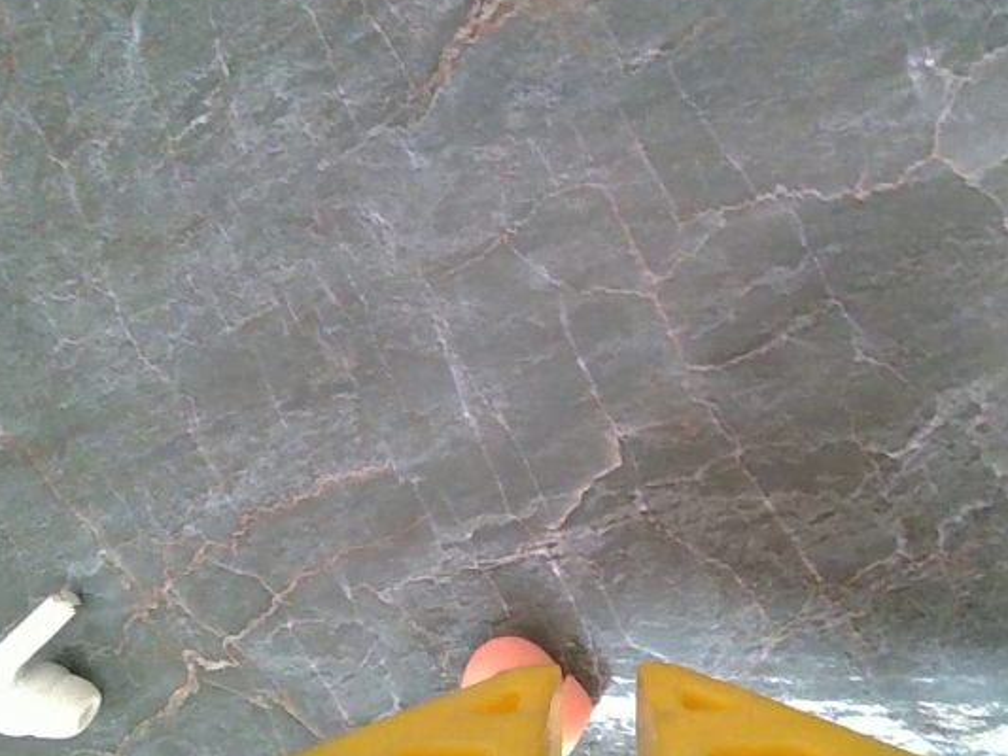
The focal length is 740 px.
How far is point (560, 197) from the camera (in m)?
0.109
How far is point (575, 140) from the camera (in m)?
0.107
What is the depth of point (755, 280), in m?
0.102
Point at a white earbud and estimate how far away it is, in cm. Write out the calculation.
Location: (33, 698)
Opposite edges: (43, 601), (43, 738)
Size in the image = 738 - 601 = 137 px
Physical size ≈ 2.9 cm
Depth = focal length · physical size / size in the image = 740 · 2.9 / 137 = 15.7 cm
